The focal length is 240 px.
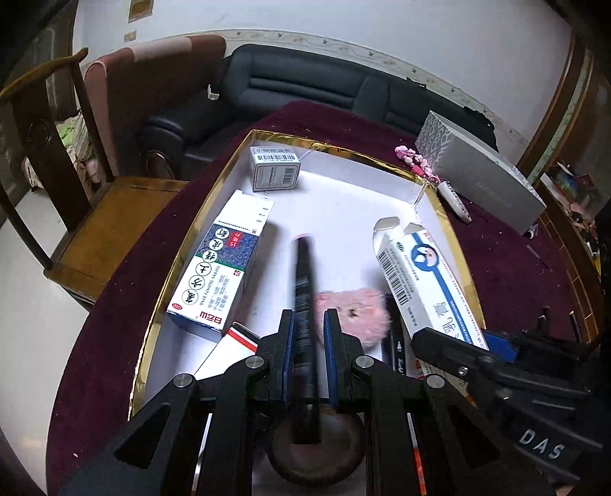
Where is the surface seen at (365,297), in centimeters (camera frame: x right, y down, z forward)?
(3.9, 2.6, 15.1)

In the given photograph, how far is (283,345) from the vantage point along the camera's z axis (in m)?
0.088

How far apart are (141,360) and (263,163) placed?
181mm

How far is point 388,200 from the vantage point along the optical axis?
27.3 cm

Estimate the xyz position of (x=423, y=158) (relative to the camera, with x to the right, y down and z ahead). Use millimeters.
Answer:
(230, -196, 390)

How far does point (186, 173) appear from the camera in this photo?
0.909 meters

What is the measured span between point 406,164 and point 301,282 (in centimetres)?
33.0

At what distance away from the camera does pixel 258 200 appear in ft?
0.558

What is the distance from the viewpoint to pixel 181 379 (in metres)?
0.064

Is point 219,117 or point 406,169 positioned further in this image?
point 219,117

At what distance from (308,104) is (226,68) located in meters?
0.999

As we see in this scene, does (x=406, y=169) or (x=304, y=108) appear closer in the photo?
(x=406, y=169)

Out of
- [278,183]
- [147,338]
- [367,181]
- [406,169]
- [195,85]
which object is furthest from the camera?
[195,85]

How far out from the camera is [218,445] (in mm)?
41

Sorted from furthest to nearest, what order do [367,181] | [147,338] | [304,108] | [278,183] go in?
[304,108] → [367,181] → [278,183] → [147,338]

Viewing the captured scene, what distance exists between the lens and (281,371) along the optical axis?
75mm

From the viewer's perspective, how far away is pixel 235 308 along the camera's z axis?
0.137 meters

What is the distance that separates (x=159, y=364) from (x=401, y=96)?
1.438 m

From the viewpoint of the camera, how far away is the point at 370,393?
0.209ft

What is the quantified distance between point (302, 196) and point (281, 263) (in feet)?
0.280

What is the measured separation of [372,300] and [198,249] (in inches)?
4.55

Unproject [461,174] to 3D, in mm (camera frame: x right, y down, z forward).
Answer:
(265, -144, 319)
